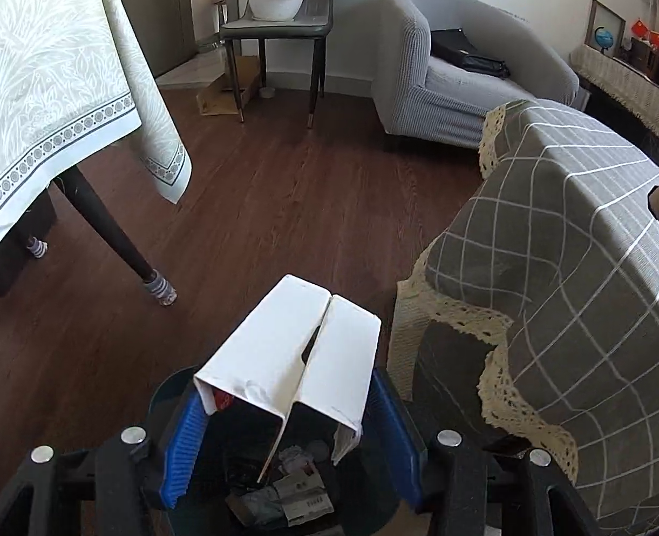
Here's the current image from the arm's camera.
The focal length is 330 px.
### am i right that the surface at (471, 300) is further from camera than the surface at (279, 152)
no

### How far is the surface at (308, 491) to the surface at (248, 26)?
It comes to 138.0 centimeters.

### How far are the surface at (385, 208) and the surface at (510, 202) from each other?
Just about 73.7 centimeters.

